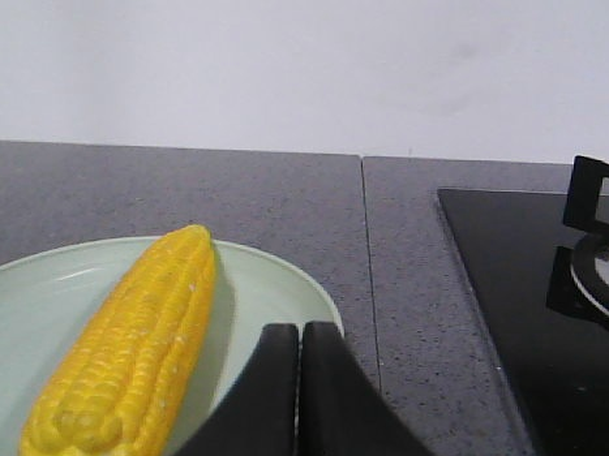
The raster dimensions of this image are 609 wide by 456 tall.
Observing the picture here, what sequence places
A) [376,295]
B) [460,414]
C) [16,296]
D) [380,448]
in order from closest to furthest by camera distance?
[380,448] < [460,414] < [16,296] < [376,295]

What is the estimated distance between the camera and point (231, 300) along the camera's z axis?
349mm

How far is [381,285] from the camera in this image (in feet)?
1.294

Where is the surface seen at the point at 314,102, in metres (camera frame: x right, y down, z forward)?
(0.010, -0.124, 0.632)

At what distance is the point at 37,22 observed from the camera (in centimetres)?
61.7

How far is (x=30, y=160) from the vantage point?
23.61 inches

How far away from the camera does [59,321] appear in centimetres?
33.4

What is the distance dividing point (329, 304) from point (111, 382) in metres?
0.117

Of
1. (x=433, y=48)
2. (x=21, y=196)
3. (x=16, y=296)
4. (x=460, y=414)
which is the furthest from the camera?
(x=433, y=48)

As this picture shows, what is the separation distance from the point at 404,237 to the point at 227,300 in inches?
6.52

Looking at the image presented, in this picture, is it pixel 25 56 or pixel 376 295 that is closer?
pixel 376 295

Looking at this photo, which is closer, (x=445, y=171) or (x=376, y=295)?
(x=376, y=295)

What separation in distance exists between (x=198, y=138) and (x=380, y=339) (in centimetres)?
37.9

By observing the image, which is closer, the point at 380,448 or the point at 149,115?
the point at 380,448

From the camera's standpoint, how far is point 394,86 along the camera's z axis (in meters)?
0.620

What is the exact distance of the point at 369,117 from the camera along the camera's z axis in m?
0.635

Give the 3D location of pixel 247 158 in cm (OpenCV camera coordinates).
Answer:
(-5.6, -6.8, 62.4)

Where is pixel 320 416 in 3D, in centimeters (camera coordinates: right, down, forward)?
(0.2, 2.5, 8.6)

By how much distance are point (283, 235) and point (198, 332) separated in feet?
0.582

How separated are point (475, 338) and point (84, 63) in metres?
0.473

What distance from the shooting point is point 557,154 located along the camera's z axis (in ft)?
2.067

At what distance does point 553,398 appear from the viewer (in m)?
0.294

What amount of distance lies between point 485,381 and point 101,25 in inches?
19.38
